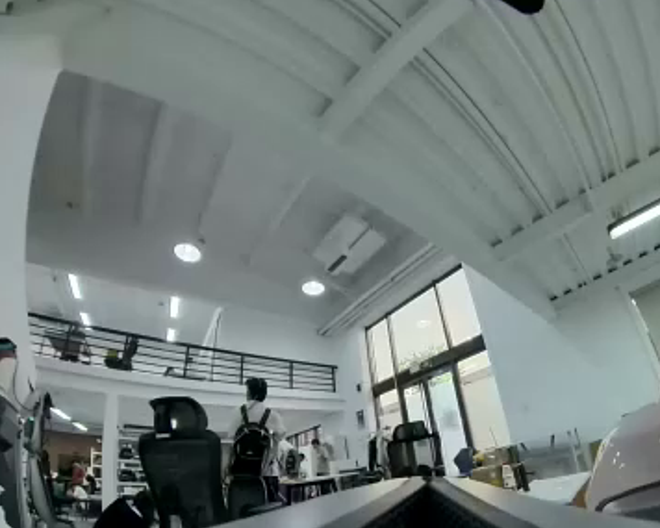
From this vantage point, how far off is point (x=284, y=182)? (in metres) approx. 5.74 m
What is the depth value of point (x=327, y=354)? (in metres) approx. 7.59 m
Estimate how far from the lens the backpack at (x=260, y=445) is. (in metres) approx. 2.06 m
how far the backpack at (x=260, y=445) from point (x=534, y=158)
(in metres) approx. 3.11 m
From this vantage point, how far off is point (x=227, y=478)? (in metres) approx. 1.84 m
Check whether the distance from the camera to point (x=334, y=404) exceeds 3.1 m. yes
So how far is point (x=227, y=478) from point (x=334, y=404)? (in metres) approx. 5.40 m
